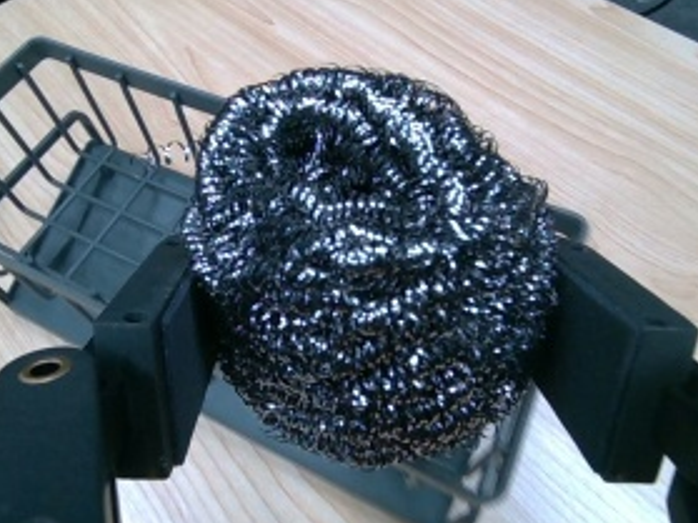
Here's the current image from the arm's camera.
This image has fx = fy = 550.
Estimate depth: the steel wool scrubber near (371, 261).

About 71 mm.

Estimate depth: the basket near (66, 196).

About 262 mm.

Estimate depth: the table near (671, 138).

About 317 mm.

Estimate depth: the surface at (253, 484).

About 229 mm.

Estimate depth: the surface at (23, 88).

About 356 mm.

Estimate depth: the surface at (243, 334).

About 79 mm.

